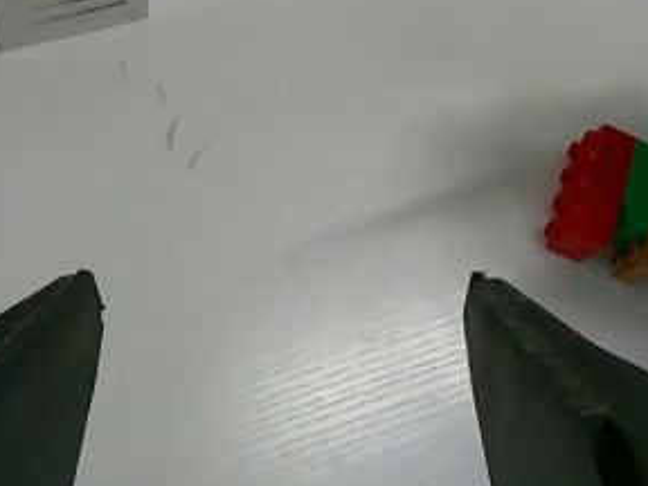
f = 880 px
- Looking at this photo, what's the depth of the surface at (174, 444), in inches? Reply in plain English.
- The z-distance from the camera to the surface at (174, 444) is 15.3 inches.
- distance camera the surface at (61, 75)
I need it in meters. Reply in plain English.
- The distance between the lens and the surface at (61, 75) is 0.423 meters.
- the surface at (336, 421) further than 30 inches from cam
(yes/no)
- no
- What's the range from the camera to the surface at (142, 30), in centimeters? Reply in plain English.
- The distance from the camera to the surface at (142, 30) is 43.8 centimeters.
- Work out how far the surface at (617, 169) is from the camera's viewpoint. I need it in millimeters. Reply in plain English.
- The camera is separated from the surface at (617, 169) by 437 millimeters.
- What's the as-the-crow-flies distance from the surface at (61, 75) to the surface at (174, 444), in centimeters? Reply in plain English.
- The real-world distance between the surface at (61, 75) and the surface at (174, 444) is approximately 18.3 centimeters.
